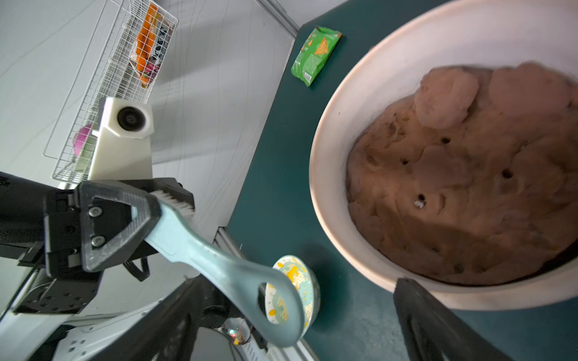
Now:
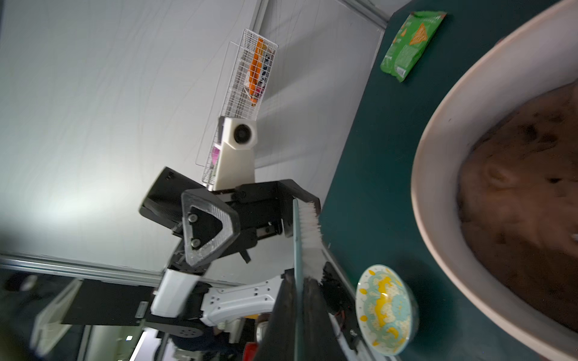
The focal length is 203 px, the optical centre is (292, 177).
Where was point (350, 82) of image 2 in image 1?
[263, 81]
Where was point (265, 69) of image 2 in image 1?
[160, 43]
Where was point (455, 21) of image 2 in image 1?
[346, 42]
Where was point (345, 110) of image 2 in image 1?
[258, 108]
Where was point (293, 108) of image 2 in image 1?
[201, 98]
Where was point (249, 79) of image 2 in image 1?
[136, 50]
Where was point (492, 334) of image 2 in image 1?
[371, 297]
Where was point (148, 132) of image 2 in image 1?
out of view
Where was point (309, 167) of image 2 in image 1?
[220, 165]
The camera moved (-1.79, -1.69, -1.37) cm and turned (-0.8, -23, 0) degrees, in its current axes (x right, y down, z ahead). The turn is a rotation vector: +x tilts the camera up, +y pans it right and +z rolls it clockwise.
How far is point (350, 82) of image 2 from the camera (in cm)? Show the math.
Match in image 1: (263, 81)
Lens distortion: small, but non-square pixels can throw off triangulation
Depth ~ 70.8 cm
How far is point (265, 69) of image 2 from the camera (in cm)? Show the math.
Match in image 1: (160, 43)
Lens distortion: small, but non-square pixels can throw off triangulation
Depth ~ 51.9 cm
